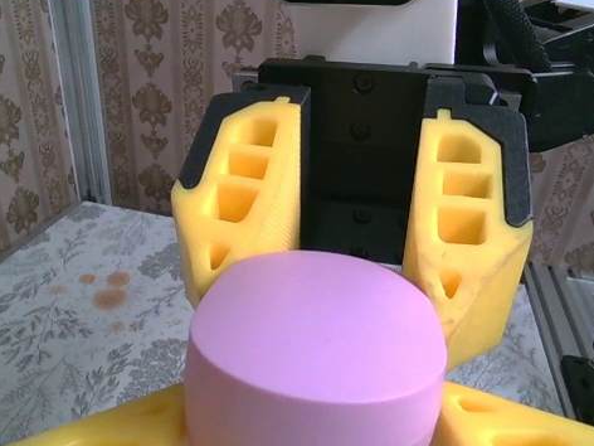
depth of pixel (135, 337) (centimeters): 55.4
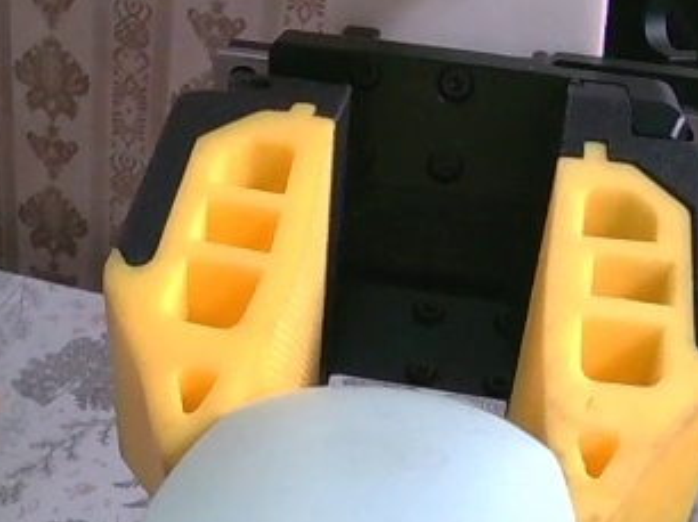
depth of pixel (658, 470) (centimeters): 10.2
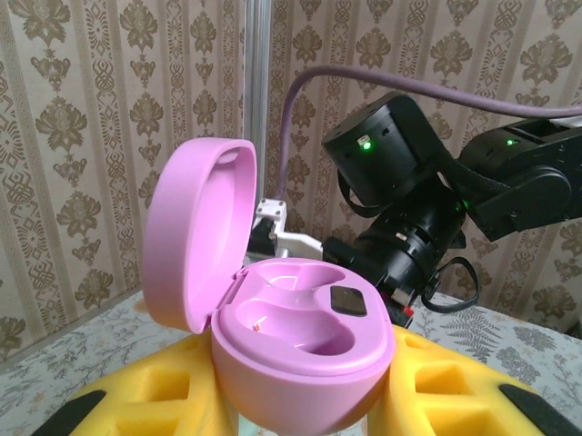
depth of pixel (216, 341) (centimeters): 7.4
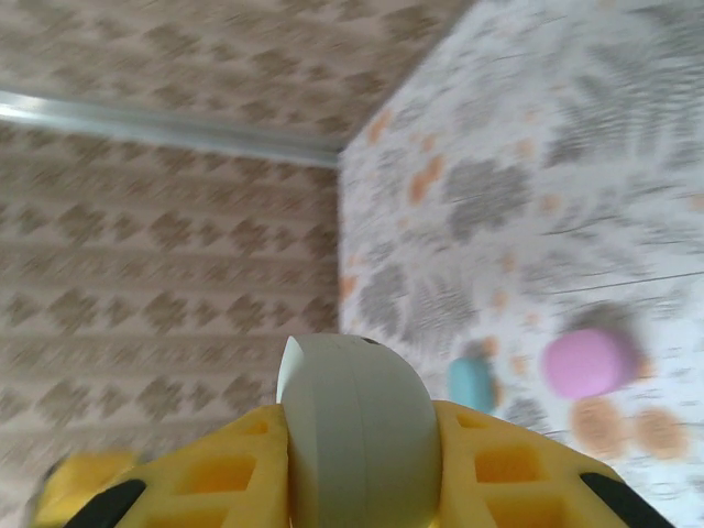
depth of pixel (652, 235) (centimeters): 25.7
